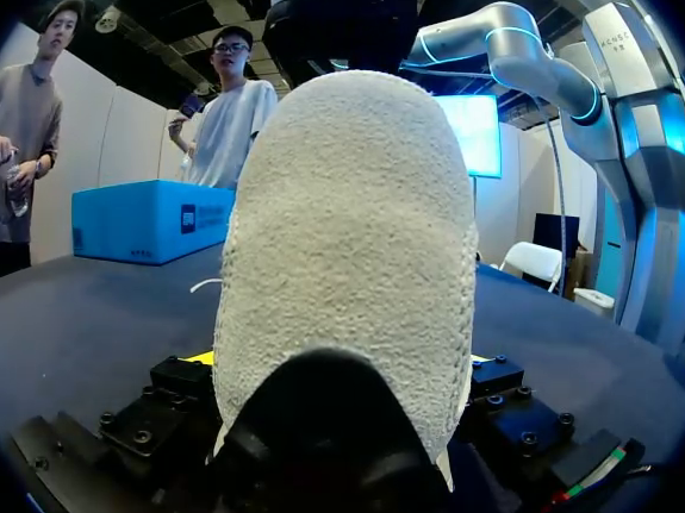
Prompt: From this vantage point, how far off is point [193, 362]?
Response: The depth is 7.3 cm.

Prompt: With point [238, 137] as zero, what's the depth of point [188, 82]?
Response: Looks like 235.1 cm.

Prompt: Find the depth of point [506, 176].
Response: Around 198.5 cm.

